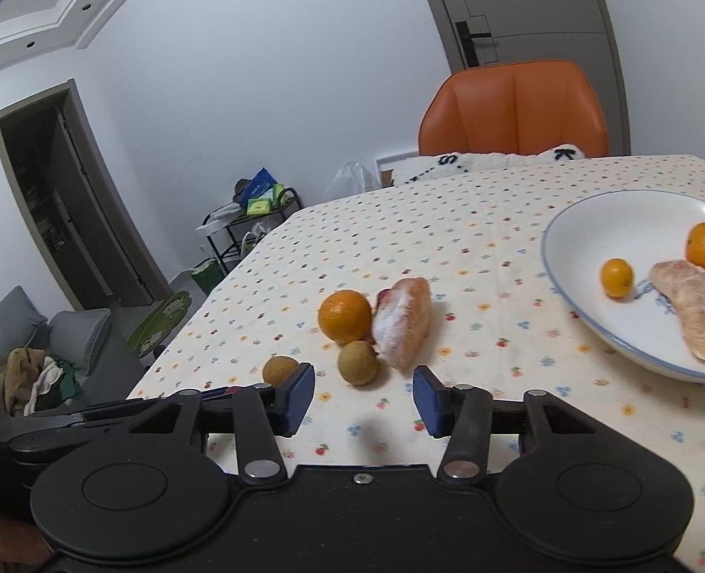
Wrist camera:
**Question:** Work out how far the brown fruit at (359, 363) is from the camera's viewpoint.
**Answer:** 0.201 m

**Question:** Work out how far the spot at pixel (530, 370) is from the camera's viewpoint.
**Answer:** 0.172 m

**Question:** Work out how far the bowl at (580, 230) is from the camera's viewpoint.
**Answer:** 0.218 m

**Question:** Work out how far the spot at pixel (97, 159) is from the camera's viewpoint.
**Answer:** 1.897 m

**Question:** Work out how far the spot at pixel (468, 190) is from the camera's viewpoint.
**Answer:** 0.424 m

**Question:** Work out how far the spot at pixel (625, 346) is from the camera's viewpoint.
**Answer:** 0.113 m

